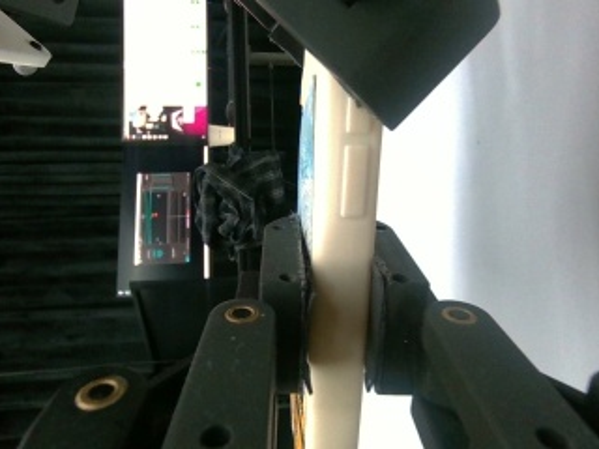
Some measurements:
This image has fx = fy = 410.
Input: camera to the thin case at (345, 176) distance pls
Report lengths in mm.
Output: 78 millimetres
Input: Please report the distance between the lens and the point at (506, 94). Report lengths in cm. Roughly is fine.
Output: 19 centimetres
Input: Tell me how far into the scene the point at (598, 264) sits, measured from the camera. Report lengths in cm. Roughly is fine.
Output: 14 centimetres
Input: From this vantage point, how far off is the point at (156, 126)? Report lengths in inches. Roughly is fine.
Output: 66 inches
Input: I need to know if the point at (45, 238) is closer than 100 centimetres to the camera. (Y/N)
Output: N
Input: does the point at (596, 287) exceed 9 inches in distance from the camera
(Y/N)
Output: N
